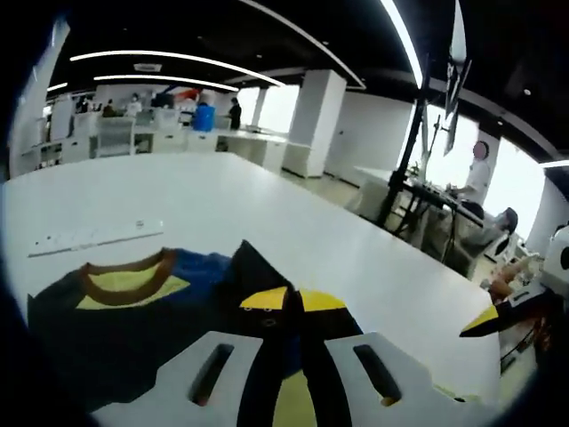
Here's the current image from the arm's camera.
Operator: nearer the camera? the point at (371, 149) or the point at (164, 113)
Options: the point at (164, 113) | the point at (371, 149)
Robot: the point at (164, 113)
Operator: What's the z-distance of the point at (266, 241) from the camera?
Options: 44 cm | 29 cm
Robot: 29 cm
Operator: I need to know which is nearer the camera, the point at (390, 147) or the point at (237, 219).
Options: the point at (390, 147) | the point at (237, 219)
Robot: the point at (237, 219)
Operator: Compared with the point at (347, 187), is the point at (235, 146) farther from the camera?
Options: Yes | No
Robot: No
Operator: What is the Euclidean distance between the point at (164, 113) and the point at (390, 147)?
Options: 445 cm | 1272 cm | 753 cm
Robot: 445 cm
